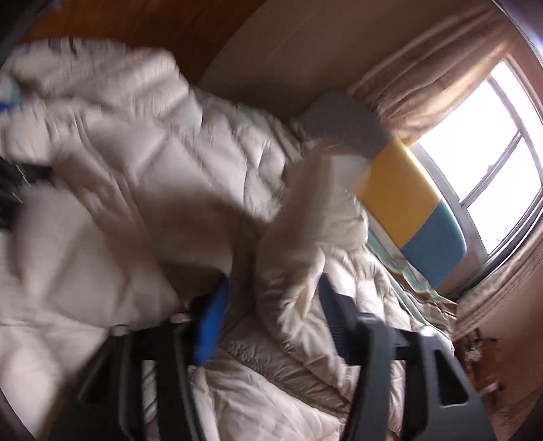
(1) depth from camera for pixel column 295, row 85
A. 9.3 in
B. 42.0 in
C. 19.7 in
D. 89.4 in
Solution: B.
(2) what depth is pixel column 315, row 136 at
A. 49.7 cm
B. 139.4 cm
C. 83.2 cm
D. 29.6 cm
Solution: C.
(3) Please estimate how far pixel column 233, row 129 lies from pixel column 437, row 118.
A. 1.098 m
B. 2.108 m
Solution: A.
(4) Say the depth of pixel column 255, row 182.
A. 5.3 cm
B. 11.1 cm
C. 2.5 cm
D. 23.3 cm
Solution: D.
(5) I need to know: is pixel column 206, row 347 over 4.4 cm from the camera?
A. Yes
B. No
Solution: A.
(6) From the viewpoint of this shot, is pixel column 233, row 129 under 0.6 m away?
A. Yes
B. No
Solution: A.
